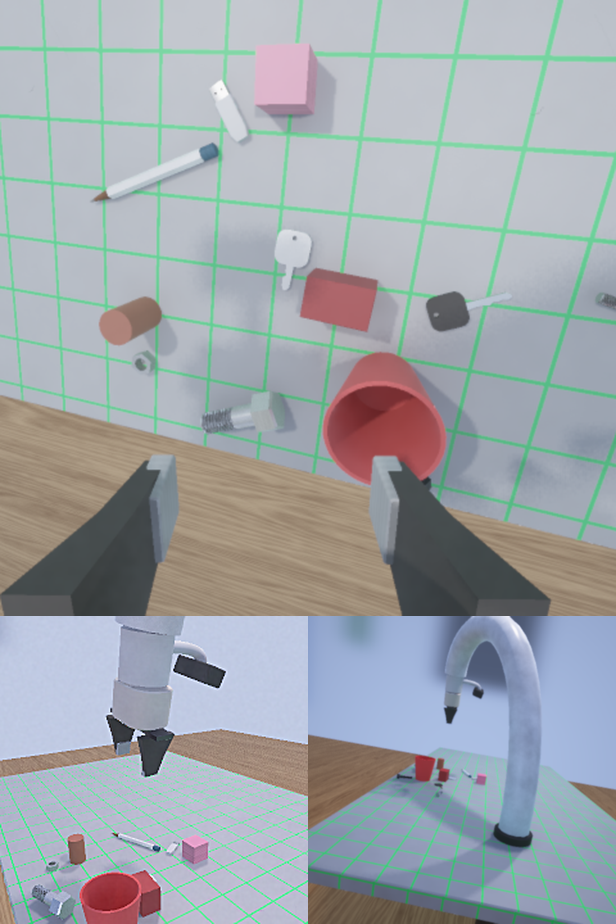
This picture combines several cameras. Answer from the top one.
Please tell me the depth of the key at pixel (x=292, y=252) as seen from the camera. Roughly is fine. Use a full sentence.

The key at pixel (x=292, y=252) is at a depth of 13 inches.

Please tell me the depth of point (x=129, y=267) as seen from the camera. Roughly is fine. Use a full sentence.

Point (x=129, y=267) is at a depth of 14 inches.

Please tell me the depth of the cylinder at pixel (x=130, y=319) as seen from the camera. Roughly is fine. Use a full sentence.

The cylinder at pixel (x=130, y=319) is at a depth of 13 inches.

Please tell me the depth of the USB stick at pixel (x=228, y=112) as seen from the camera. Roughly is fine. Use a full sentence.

The USB stick at pixel (x=228, y=112) is at a depth of 12 inches.

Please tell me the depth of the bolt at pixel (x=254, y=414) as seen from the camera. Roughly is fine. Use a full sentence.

The bolt at pixel (x=254, y=414) is at a depth of 13 inches.

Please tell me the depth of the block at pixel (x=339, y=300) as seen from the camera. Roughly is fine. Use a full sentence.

The block at pixel (x=339, y=300) is at a depth of 12 inches.

